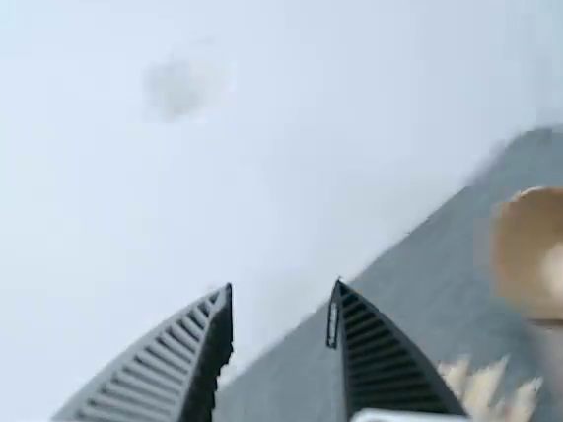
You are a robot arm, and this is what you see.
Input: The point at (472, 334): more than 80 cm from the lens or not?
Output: no
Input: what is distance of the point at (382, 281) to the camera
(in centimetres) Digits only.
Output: 50.8
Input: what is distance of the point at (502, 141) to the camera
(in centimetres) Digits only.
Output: 62.6
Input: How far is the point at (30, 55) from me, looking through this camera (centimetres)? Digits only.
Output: 43.4
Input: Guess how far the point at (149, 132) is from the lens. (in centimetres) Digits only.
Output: 50.7
